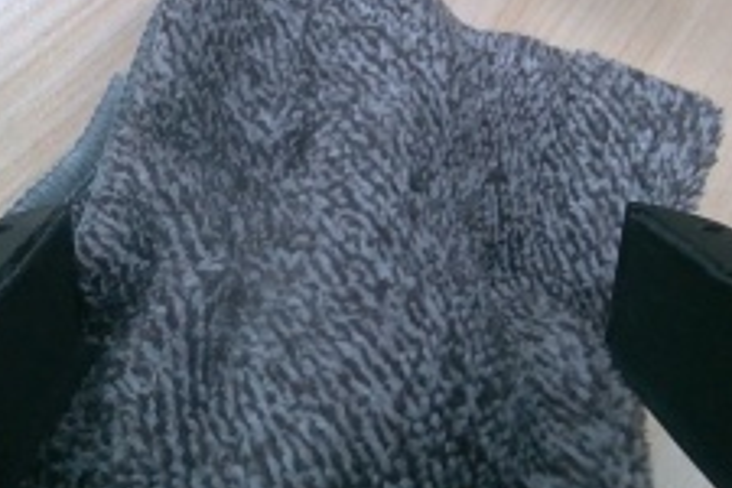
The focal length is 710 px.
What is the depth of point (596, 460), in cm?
8.7
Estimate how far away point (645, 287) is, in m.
0.085
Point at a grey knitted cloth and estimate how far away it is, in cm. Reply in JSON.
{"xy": [356, 418], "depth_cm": 8.1}
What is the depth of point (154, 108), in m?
0.103
